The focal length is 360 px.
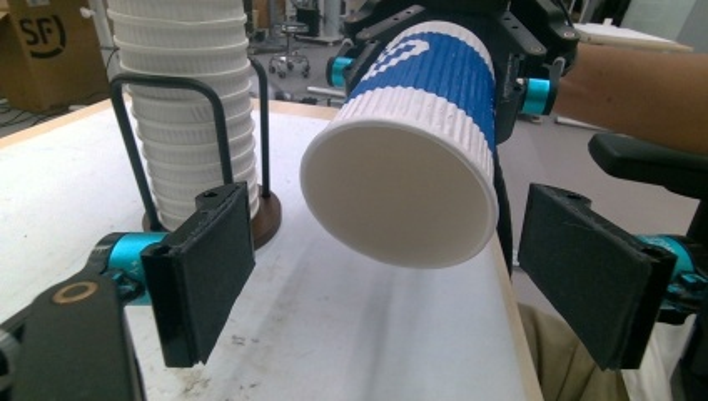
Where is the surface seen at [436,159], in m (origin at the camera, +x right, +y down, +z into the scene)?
(0.023, -0.012, 0.103)

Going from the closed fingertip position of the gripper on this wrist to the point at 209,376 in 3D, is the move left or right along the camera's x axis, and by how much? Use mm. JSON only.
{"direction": "left", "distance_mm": 86}

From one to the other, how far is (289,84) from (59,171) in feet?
9.401

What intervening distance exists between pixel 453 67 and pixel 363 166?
55mm

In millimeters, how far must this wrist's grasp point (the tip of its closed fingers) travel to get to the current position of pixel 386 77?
51

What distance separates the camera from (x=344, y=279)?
25.9 cm

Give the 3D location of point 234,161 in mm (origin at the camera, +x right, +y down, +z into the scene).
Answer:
(-82, -27, 249)

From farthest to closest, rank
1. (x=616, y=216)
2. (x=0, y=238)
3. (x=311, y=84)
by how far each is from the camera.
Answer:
1. (x=311, y=84)
2. (x=616, y=216)
3. (x=0, y=238)

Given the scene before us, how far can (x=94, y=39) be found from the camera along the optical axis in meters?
2.130

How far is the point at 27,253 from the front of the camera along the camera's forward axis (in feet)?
0.846

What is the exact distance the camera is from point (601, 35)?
2.395 meters

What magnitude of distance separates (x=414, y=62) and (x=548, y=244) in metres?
0.081

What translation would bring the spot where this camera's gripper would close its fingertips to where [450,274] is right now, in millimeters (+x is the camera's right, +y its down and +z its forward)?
(62, 49, 159)

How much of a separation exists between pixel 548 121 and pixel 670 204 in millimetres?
1176

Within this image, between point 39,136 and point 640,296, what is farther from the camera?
point 39,136

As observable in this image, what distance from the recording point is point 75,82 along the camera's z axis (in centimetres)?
211.4

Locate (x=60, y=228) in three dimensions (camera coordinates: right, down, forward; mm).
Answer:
(-231, 22, 283)

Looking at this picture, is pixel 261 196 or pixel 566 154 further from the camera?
pixel 566 154

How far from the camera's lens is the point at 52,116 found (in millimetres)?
2033

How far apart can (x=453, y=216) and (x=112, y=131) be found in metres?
0.474

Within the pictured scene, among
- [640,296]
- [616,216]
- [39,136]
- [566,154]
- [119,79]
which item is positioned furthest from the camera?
[566,154]

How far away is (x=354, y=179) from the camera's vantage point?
11.6 cm

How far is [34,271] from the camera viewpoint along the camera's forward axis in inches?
9.58

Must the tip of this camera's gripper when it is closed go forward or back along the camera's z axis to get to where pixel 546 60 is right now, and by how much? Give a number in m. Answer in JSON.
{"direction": "forward", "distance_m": 0.064}

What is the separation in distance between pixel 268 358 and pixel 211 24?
0.626 ft

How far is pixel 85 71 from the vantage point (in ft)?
7.034
